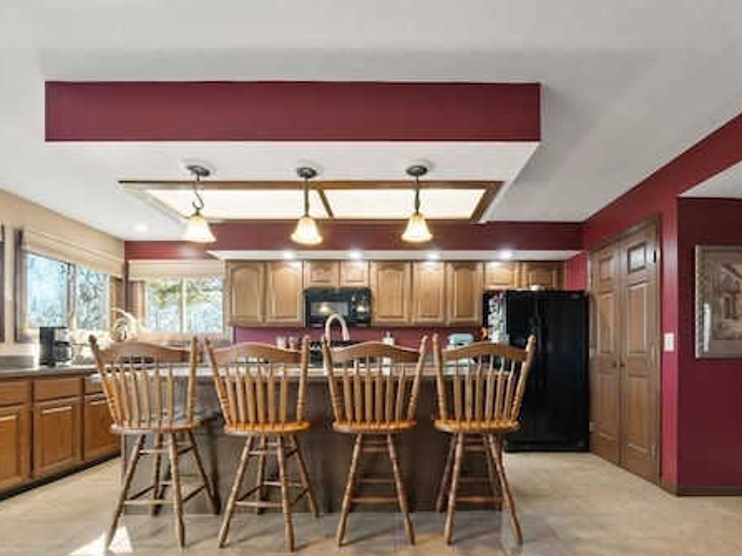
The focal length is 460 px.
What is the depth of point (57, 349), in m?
3.748
